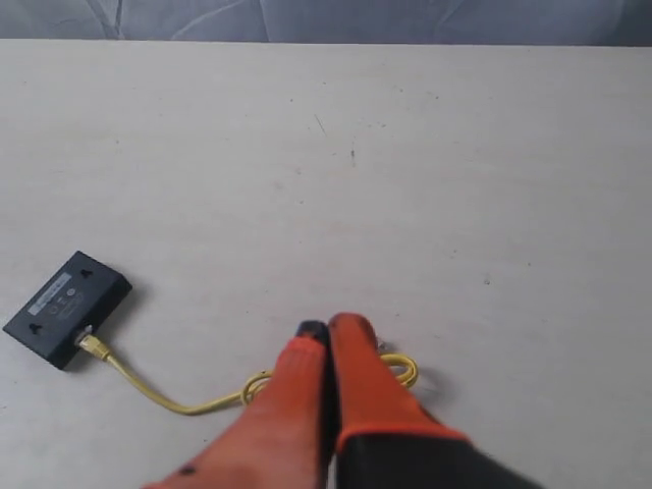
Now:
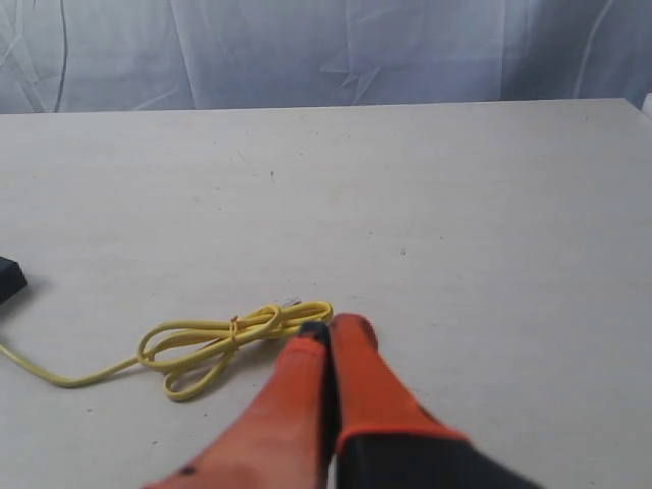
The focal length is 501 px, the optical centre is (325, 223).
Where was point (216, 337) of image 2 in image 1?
hidden
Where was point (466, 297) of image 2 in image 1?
[547, 348]
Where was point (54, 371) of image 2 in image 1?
[170, 394]
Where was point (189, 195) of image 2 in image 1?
[270, 180]
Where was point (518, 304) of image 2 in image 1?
[599, 362]
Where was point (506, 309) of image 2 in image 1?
[587, 367]
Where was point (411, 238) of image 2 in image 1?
[496, 262]
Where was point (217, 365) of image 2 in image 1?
hidden
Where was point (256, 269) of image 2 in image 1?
[339, 289]
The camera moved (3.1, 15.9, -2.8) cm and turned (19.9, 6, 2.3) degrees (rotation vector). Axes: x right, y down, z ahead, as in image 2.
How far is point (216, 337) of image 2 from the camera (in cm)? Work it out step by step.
Same point in image 1: hidden, so can't triangulate
Estimated depth ≈ 32.1 cm
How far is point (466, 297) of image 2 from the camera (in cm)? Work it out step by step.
Same point in image 1: (547, 348)
Lens distortion: small
Corrected for the turn = (547, 348) rotated by (-19.9, -6, -2.3) degrees = (525, 539)
Disparity in y = 539 - 297 = 242 px
Pixels from centre = 539 - 223 = 316 px
Depth = (focal length * move down - pixels from centre * move ahead) / disparity = (501 * 15.9 - 316 * (-2.8)) / 242 = (7965.9 - (-884.8)) / 242 = 8850.7 / 242 = 36.6 cm
